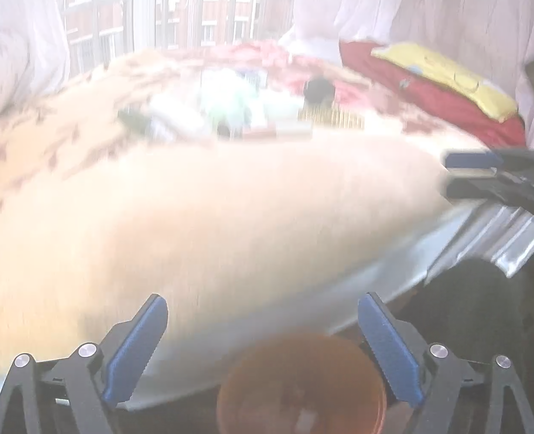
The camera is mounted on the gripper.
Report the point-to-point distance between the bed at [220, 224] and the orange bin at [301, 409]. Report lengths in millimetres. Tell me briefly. I'd say 513 mm.
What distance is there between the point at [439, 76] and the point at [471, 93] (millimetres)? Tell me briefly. It's about 96 mm.
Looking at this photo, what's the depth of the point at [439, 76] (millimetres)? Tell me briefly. I'd say 473 mm.
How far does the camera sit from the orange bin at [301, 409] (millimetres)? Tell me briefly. That's 455 mm.
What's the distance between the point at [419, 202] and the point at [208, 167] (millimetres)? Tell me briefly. Around 202 mm, point to point.
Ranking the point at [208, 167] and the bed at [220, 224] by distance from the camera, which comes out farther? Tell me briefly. It would be the point at [208, 167].
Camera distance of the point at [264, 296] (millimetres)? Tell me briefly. Depth: 177 mm.
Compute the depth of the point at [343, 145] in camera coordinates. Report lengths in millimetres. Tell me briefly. I'd estimate 274 mm.
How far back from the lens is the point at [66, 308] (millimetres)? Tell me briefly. Somewhere near 119 mm.
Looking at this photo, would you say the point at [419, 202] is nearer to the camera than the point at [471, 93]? Yes.
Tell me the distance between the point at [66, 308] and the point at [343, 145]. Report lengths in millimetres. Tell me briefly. My estimate is 292 mm.
